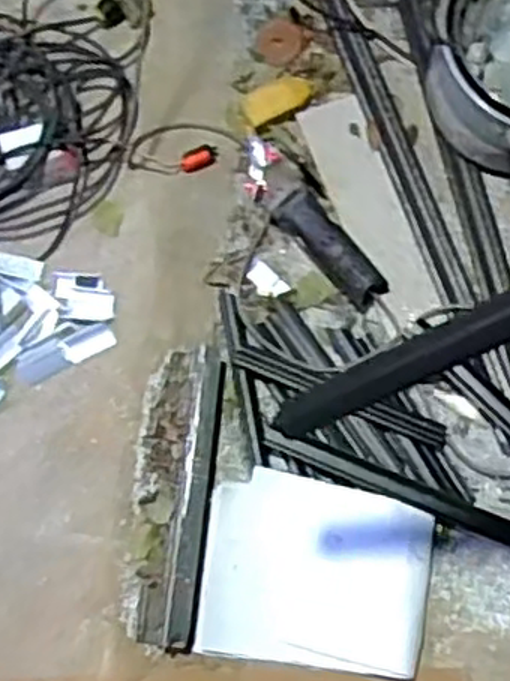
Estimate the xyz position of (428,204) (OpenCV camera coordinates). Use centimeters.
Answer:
(25.3, -19.7, 136.3)

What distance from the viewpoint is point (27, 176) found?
1.321 metres

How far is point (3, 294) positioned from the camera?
1.302 m

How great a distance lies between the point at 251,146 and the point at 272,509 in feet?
1.769

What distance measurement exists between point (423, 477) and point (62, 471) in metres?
0.476

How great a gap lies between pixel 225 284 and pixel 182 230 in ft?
0.332

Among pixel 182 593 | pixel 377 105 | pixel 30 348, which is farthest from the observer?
pixel 377 105

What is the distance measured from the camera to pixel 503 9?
1322 mm

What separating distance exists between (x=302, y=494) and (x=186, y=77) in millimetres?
644

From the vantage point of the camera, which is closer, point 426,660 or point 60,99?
point 426,660

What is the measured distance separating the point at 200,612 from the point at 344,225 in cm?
57.1

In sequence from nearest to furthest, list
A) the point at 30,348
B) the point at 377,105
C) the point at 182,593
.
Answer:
the point at 182,593
the point at 30,348
the point at 377,105

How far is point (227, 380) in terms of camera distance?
4.226 feet

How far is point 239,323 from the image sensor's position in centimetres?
131.0

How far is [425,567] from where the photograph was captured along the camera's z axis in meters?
1.193

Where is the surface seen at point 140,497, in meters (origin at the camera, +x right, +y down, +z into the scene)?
(-0.147, 0.202, 1.217)

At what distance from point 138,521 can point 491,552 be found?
464 millimetres

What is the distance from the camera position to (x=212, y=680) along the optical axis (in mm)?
1144

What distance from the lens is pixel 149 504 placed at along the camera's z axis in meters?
1.213

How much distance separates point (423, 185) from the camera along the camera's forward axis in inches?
54.03

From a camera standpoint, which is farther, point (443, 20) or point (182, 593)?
point (443, 20)

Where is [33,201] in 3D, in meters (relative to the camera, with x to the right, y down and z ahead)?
(-0.304, -0.191, 1.326)

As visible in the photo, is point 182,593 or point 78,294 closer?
point 182,593
